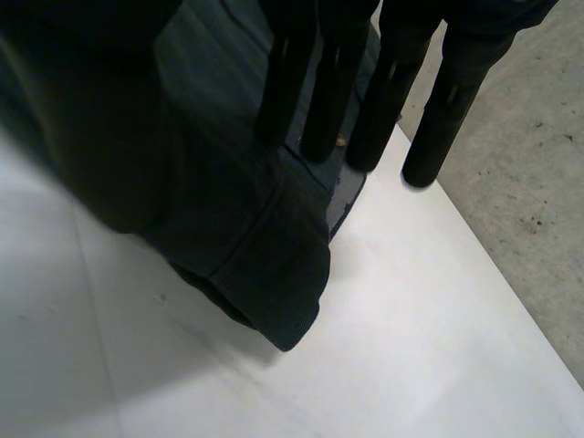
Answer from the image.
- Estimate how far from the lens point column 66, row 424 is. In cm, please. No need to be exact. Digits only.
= 9
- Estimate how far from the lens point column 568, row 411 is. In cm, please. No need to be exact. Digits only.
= 35
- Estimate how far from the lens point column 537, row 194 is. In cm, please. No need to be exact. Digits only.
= 49
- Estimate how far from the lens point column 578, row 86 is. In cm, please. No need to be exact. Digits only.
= 47
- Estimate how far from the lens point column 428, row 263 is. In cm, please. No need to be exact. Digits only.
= 32
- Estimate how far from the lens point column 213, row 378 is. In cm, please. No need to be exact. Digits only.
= 13
